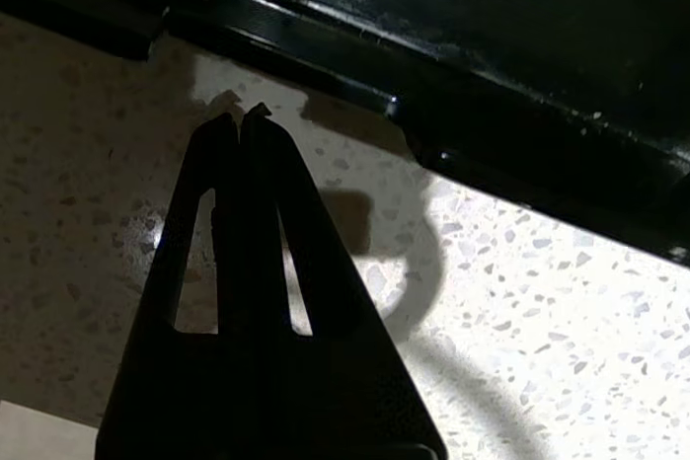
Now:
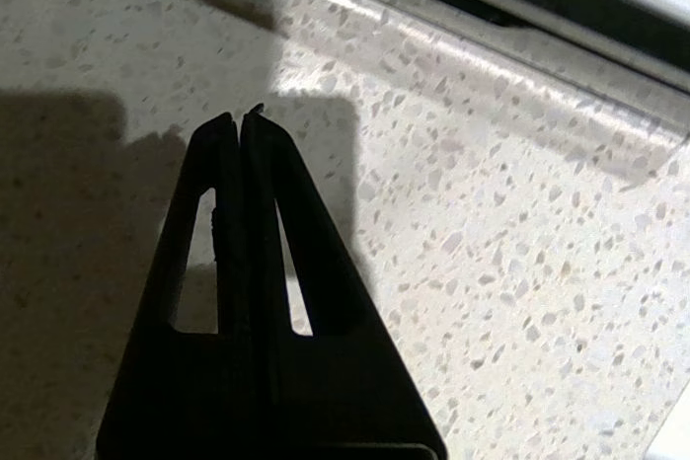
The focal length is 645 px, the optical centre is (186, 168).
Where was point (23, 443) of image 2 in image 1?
[48, 65]
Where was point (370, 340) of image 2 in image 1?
on the gripper
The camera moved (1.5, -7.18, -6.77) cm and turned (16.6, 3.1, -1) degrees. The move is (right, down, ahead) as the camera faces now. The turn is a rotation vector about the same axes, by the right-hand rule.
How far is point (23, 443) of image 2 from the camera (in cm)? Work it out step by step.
Same point in image 1: (48, 65)
Lens distortion: small
Without the rotation = (48, 65) rotated by (-16.6, -3.1, 1) degrees = (12, 250)
Shift in y = 250 − 443 = -193 px
Pixels from centre = 250 − 168 = 82 px
Depth = (focal length × move down − pixels from centre × move ahead) / shift = (645 × (-7.18) − 82 × (-6.77)) / (-193) = (-4631.1 − (-555.14)) / (-193) = -4075.96 / (-193) = 21.1 cm
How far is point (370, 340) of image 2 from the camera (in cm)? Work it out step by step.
Same point in image 1: it moves with the camera, so can't triangulate
Depth by eye ≈ 8.4 cm
